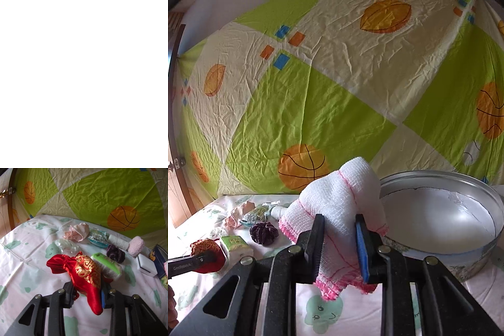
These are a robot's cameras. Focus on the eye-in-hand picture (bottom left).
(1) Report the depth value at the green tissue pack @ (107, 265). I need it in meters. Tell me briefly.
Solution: Maybe 0.137 m.
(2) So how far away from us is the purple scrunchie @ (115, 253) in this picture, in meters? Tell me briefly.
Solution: The camera is 0.195 m from the purple scrunchie @ (115, 253).
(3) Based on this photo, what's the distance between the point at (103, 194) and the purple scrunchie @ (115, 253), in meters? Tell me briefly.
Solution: 0.242 m
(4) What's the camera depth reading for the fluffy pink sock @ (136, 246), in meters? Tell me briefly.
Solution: I'd estimate 0.221 m.
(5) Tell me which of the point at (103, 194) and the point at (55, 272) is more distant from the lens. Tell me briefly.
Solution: The point at (103, 194) is further away.
